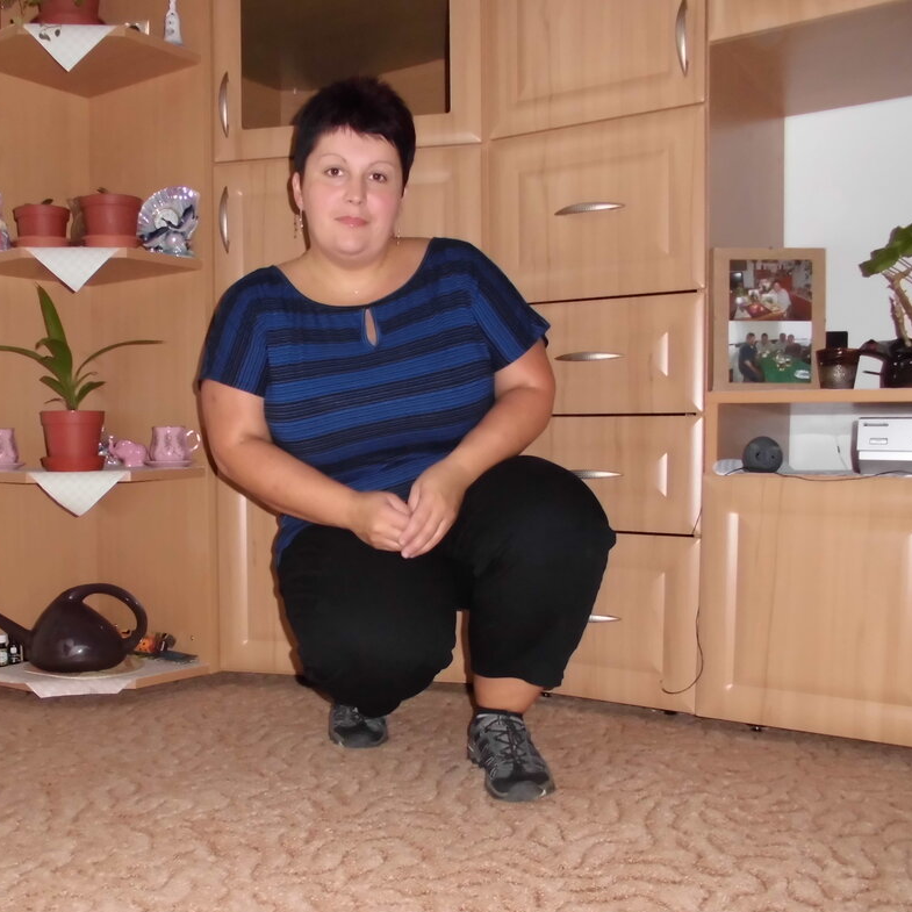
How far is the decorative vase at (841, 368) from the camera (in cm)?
173.8
